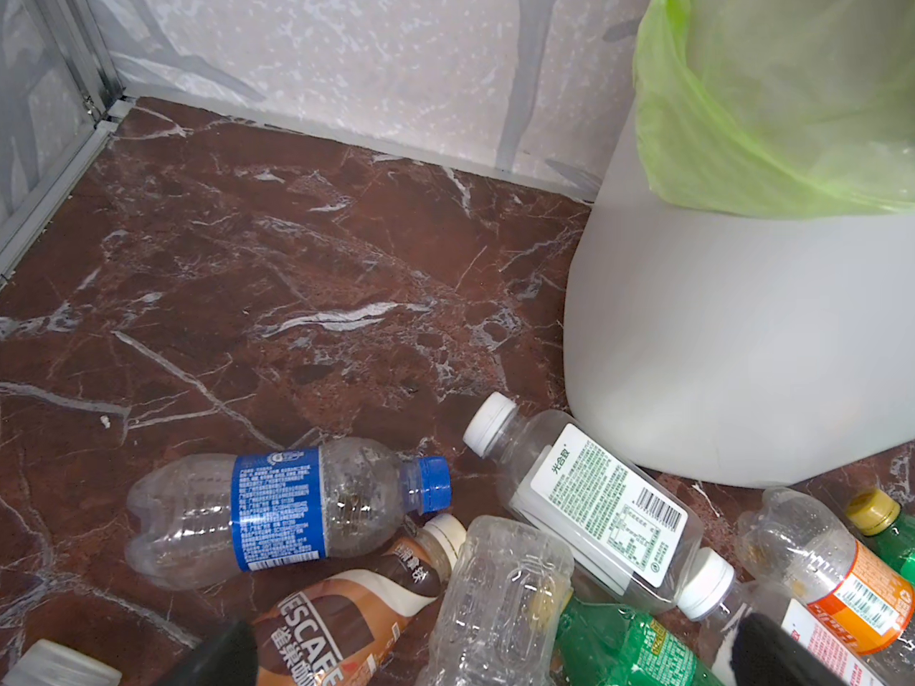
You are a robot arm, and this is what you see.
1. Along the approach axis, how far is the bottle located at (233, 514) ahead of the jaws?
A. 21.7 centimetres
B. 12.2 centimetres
B.
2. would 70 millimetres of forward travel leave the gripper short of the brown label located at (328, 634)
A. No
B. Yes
B.
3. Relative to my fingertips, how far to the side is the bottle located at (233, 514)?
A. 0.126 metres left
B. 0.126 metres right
A.
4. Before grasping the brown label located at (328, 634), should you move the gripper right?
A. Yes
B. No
B.
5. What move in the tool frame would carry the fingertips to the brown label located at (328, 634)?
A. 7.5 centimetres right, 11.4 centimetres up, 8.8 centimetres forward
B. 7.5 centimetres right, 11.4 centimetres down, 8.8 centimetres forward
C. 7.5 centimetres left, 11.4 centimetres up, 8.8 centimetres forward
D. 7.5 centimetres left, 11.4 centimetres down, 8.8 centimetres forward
D.
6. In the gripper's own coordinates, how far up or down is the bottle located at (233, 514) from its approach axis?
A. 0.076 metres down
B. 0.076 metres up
A.
